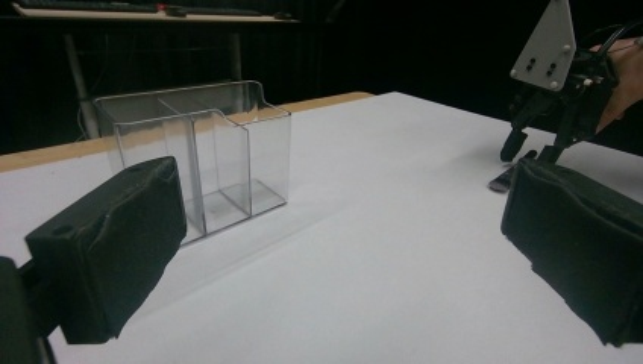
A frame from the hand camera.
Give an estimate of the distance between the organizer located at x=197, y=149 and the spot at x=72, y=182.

around 18.7 centimetres

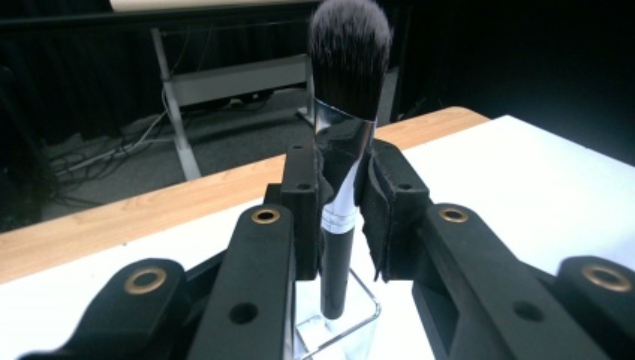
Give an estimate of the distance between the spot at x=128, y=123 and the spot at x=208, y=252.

around 188.6 centimetres

